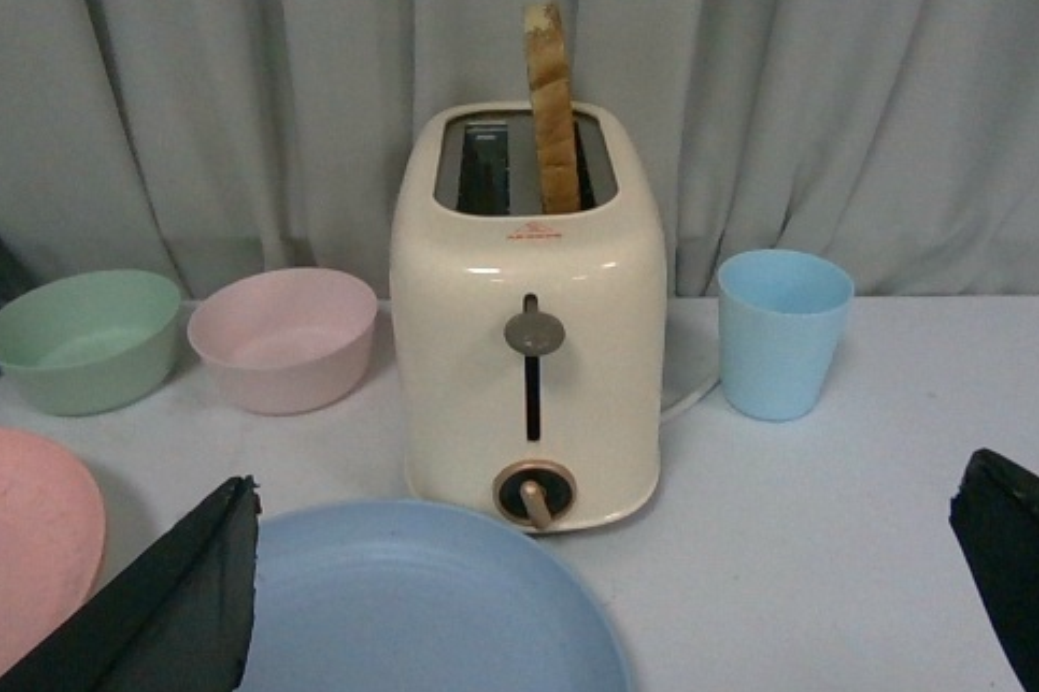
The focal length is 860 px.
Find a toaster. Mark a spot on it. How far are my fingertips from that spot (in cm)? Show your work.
Where the fingertips would meet: pixel (569, 482), depth ≈ 10.0 cm
Toaster: pixel (528, 312), depth ≈ 35.5 cm
Ahead = object depth - fingertip depth = 35.5 - 10.0 = 25.5 cm
Right of the fingertips ≈ 0.3 cm
Down from the fingertips ≈ -1.3 cm
Straight-line distance = √(ahead² + right² + down²) = √(25.5² + 0.3² + (-1.3)²) = 25.5 cm
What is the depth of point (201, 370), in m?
0.570
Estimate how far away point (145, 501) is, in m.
0.470
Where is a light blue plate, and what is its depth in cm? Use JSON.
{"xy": [431, 656], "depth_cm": 37.5}
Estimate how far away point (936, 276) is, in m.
0.619
